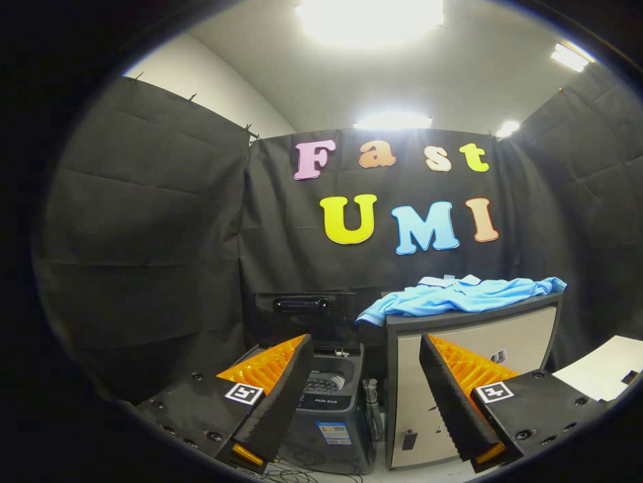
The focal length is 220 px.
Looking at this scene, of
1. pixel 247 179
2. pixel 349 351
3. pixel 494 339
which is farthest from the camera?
pixel 247 179

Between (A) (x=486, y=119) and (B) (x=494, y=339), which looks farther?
(A) (x=486, y=119)

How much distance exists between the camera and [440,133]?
121.8 cm

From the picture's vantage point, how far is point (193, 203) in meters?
0.953

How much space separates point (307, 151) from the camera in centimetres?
134.2

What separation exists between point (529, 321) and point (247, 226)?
4.181ft

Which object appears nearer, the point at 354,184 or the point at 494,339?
the point at 494,339

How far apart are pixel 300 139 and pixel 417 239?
1.064 meters

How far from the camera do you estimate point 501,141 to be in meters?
1.011

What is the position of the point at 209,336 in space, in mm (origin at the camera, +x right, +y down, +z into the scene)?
(-556, 479, 851)

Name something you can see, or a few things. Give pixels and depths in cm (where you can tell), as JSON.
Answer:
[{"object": "pale cabinet", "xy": [513, 330], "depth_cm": 26.6}, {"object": "clothes", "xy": [459, 295], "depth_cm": 33.4}, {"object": "white panel", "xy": [608, 374]}, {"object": "washing machine", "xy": [334, 404], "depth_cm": 37.9}]

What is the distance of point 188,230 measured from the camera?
2.982ft

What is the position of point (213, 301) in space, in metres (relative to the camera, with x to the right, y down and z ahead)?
(-0.536, 0.313, 0.947)

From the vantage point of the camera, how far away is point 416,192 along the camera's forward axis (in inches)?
45.57

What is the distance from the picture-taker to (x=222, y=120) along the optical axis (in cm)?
112.7

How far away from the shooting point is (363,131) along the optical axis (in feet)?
4.341

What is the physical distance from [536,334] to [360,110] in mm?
2945

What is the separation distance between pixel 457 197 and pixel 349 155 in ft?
2.388
